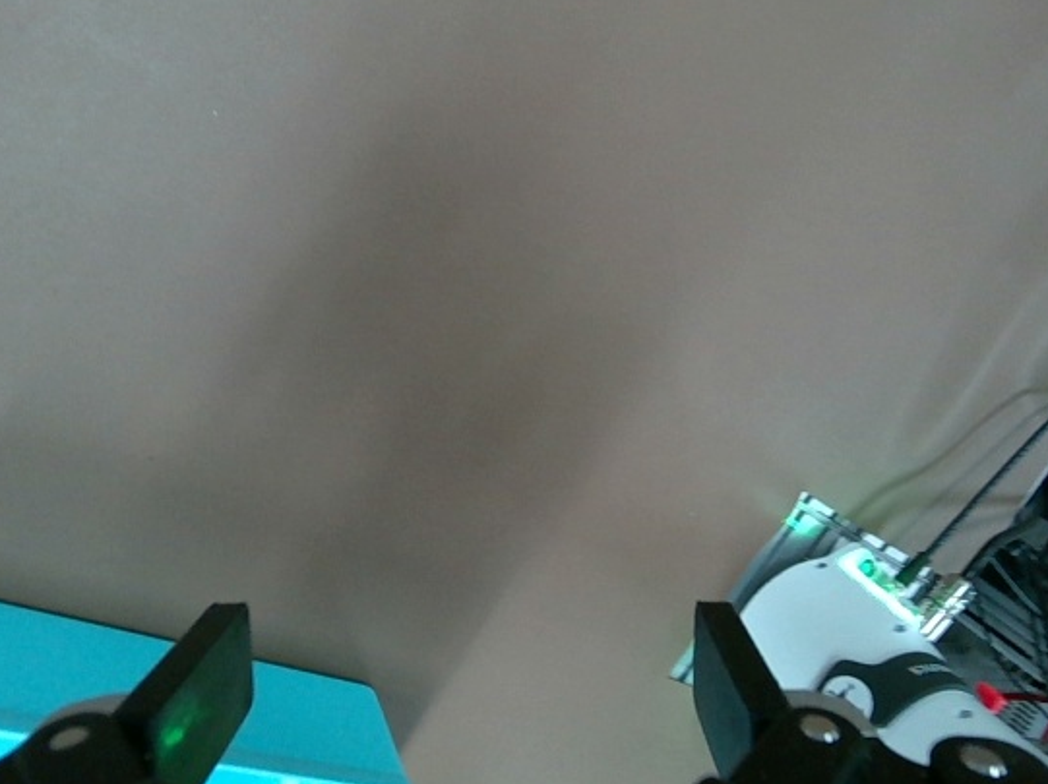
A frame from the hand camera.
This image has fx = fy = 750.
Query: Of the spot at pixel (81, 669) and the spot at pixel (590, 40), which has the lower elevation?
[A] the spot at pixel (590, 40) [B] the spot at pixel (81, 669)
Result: A
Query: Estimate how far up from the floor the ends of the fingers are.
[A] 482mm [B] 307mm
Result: B
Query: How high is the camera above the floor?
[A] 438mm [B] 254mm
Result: A
